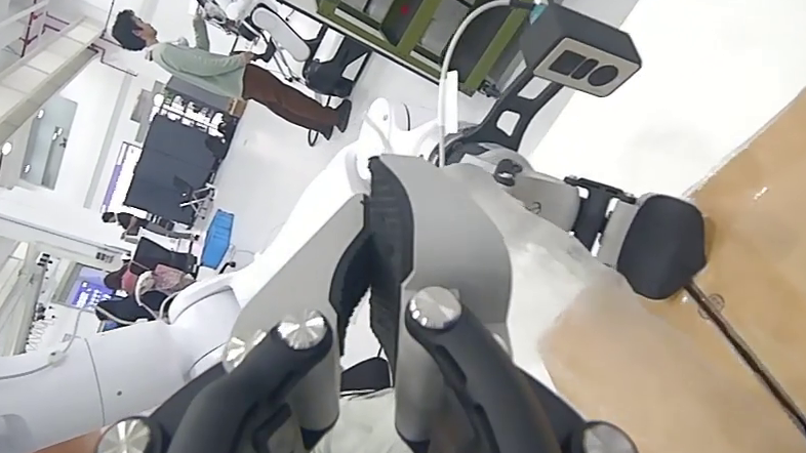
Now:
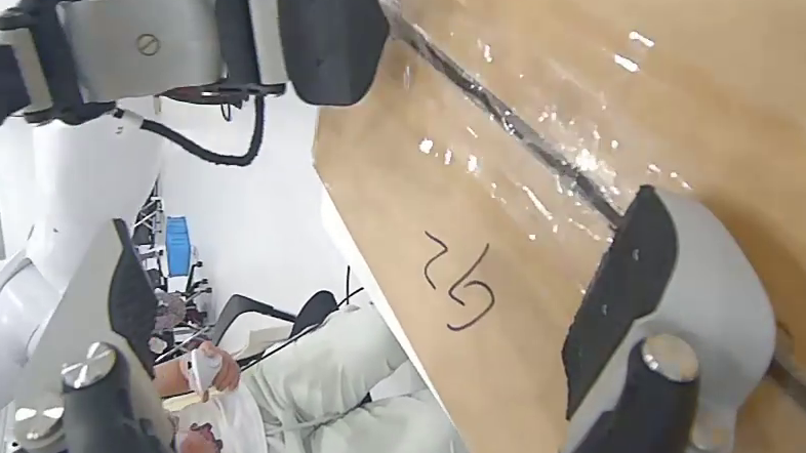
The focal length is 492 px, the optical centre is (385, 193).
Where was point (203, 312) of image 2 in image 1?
hidden
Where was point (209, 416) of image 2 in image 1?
hidden
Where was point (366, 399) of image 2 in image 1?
out of view
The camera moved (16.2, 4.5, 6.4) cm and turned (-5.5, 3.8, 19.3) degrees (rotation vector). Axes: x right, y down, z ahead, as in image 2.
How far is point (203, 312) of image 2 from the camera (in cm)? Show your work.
Match in image 1: hidden, so can't triangulate
Depth ~ 401.5 cm
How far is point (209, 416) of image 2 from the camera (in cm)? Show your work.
Match in image 1: hidden, so can't triangulate
Depth ~ 90.4 cm
